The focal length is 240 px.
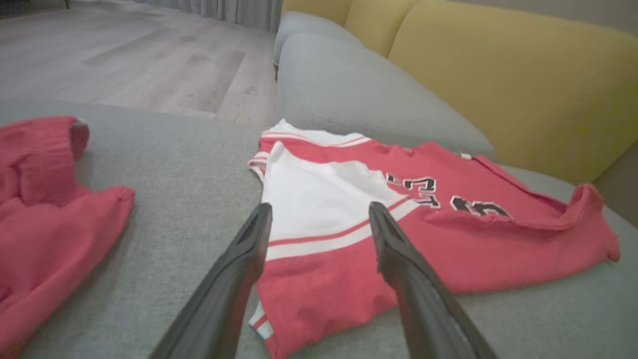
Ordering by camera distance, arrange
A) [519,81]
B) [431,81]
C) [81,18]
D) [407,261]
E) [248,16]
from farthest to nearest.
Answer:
[248,16] → [81,18] → [431,81] → [519,81] → [407,261]

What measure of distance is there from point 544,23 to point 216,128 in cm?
92.1

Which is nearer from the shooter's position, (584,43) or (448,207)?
(448,207)

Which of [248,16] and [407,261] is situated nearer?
[407,261]

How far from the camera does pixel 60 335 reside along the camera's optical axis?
10.9 cm

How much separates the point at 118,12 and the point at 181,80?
1.647 m

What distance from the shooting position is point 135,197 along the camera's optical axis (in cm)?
18.2

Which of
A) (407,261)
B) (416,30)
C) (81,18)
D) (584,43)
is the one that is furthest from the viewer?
(81,18)

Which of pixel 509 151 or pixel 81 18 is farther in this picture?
pixel 81 18

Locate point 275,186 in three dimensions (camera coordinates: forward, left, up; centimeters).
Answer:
(21.1, 3.8, 0.3)

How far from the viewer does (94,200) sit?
0.140m

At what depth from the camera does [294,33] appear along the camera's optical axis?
126.9 centimetres

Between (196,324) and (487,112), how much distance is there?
924 millimetres

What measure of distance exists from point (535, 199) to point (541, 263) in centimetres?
16.2

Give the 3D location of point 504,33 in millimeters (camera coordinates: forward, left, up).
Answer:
(732, -578, 495)

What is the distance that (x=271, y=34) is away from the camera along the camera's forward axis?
277.6 cm

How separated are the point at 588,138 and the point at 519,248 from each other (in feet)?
2.018

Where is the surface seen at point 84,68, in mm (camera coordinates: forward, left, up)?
(1122, 1146, 599)

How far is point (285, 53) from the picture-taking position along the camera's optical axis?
3.688ft

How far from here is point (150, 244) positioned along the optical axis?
15.6 centimetres

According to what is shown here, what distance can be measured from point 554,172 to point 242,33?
284.2cm

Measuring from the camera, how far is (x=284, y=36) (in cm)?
144.6

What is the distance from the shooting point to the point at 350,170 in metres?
0.241
